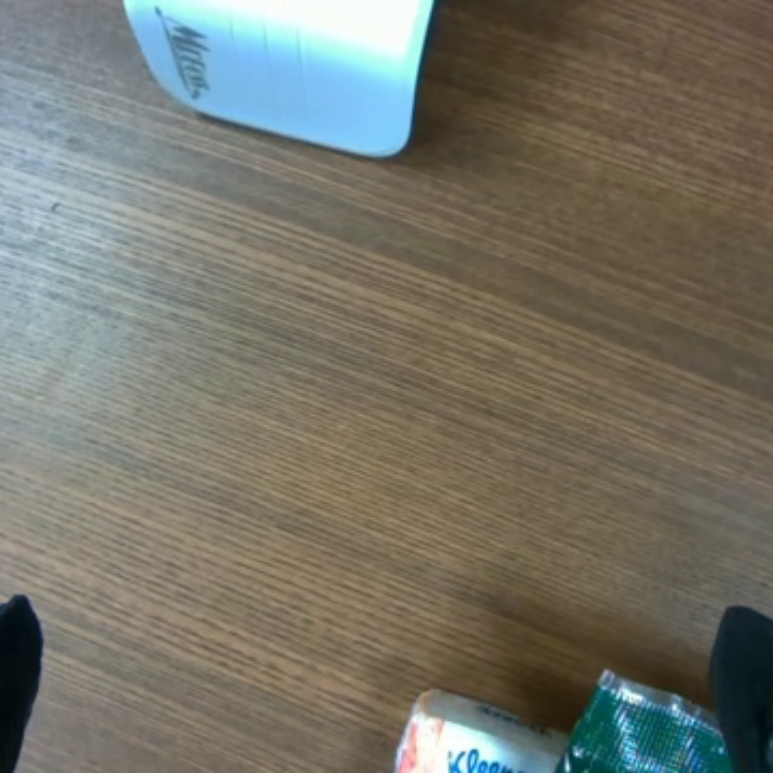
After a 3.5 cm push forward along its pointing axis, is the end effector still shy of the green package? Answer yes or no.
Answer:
Yes.
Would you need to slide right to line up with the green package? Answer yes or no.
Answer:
Yes.
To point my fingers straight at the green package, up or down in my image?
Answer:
Down.
